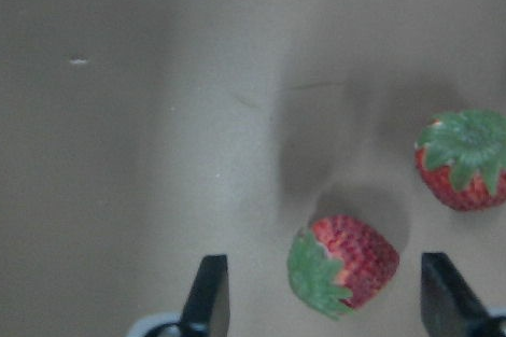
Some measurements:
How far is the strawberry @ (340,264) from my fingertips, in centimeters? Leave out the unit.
0.8
